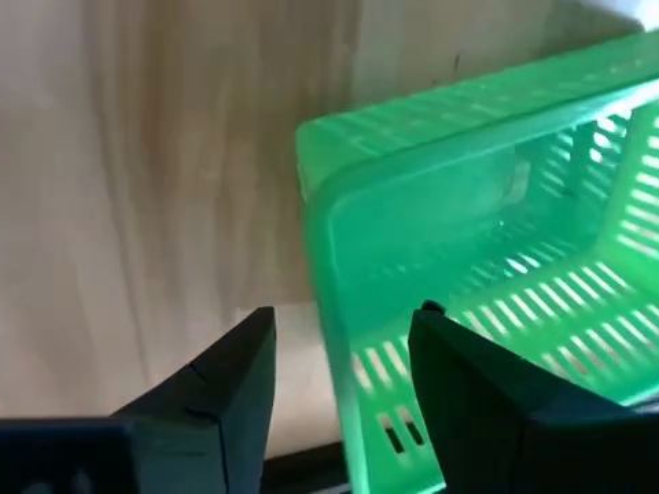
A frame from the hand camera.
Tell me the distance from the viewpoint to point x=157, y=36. 0.100 meters
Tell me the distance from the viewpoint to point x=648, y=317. 0.174 meters
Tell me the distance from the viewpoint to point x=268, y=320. 0.095 meters
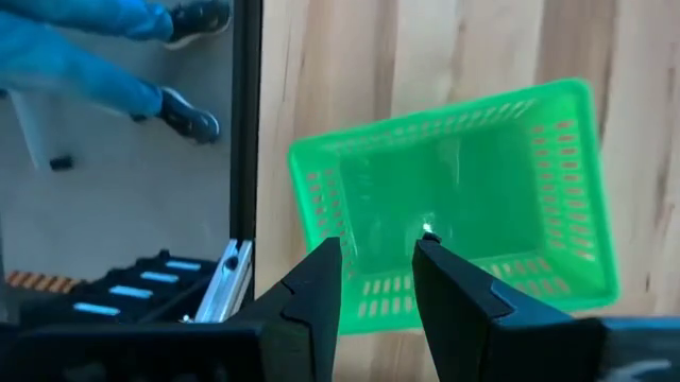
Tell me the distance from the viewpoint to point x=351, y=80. 0.238 meters
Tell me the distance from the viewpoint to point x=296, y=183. 0.192 meters
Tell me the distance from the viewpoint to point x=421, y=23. 0.225 meters
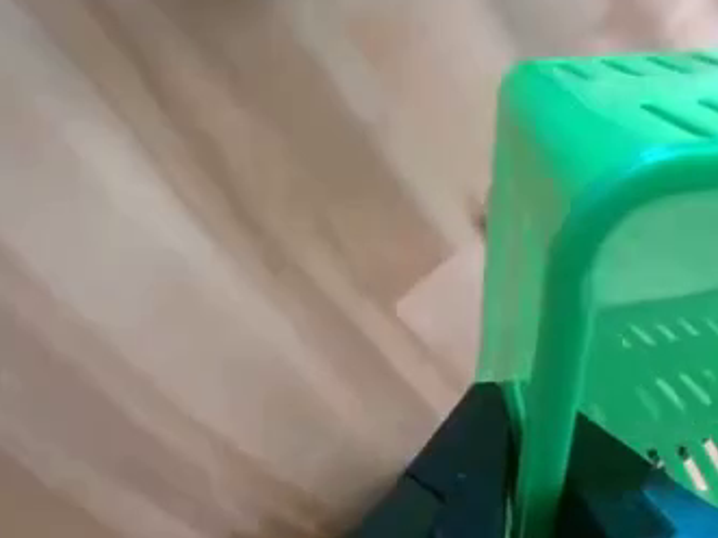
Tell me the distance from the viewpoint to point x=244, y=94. 0.237 meters
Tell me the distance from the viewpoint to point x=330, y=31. 0.239 meters
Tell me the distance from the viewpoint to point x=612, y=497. 0.066 meters
